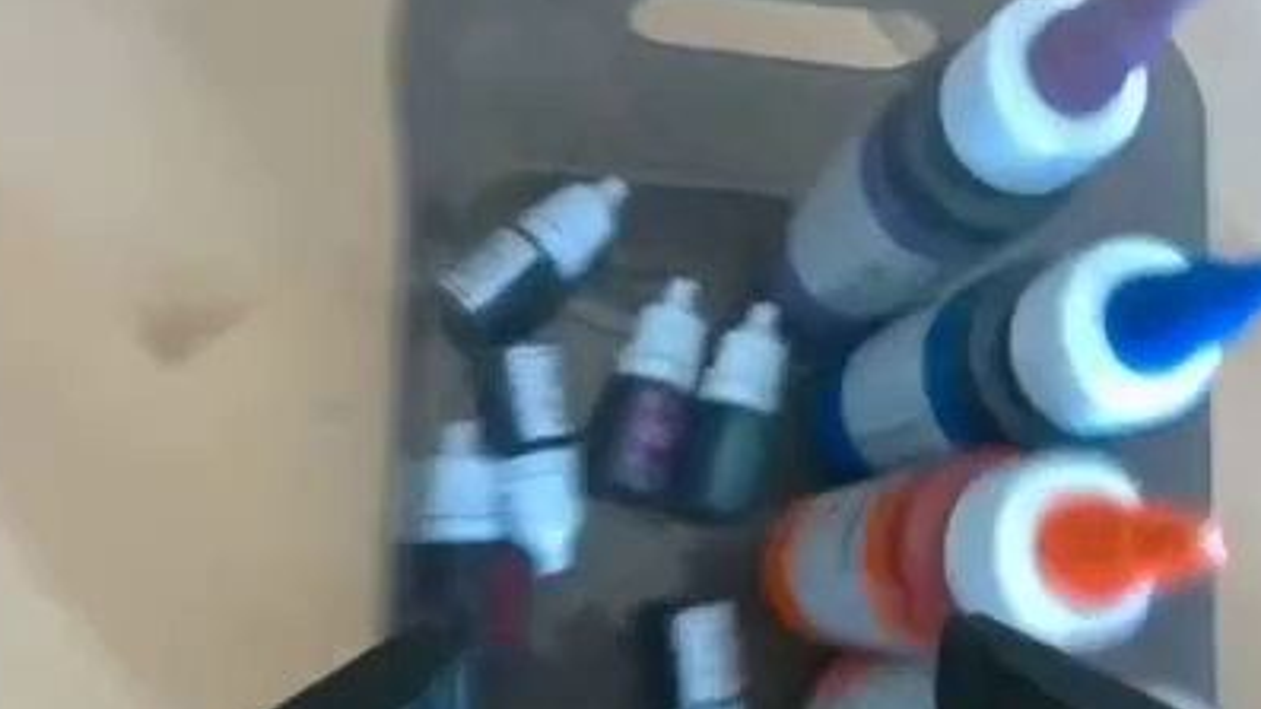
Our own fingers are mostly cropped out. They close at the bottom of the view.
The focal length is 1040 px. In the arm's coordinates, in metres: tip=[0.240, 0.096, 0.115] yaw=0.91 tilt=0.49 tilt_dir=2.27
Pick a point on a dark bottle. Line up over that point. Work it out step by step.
Dark bottle: at (646, 399)
Where the gripper would land: (593, 647)
Offset right in the picture ≈ 0.010 m
Offset up in the picture ≈ 0.054 m
Picture right, in the arm's axes = (cos(yaw), sin(yaw)) = (cos(0.91), sin(0.91)) = (0.614, 0.790)
Picture up, in the arm's axes = (-sin(yaw), cos(yaw)) = (-0.790, 0.614)
Move = offset right * picture right + offset up * picture up = 0.010 * (0.614, 0.790) + 0.054 * (-0.790, 0.614) = (-0.037, 0.041) m
Target = tip + move = (0.240, 0.096) + (-0.037, 0.041) = (0.203, 0.137) m
Distance to move = sqrt((-0.037)^2 + 0.041^2) = 0.055 m
Lined up already (within 0.02 m)? 0.055 >= 0.02, so no
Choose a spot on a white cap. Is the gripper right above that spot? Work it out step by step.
White cap: at (744, 379)
Where the gripper would land: (593, 647)
Offset right in the picture ≈ 0.032 m
Offset up in the picture ≈ 0.059 m
Picture right, in the arm's axes = (cos(yaw), sin(yaw)) = (cos(0.91), sin(0.91)) = (0.614, 0.790)
Picture up, in the arm's axes = (-sin(yaw), cos(yaw)) = (-0.790, 0.614)
Move = offset right * picture right + offset up * picture up = 0.032 * (0.614, 0.790) + 0.059 * (-0.790, 0.614) = (-0.027, 0.062) m
Target = tip + move = (0.240, 0.096) + (-0.027, 0.062) = (0.213, 0.158) m
Distance to move = sqrt((-0.027)^2 + 0.062^2) = 0.068 m
Lined up (within 0.02 m)? 0.068 >= 0.02, so no
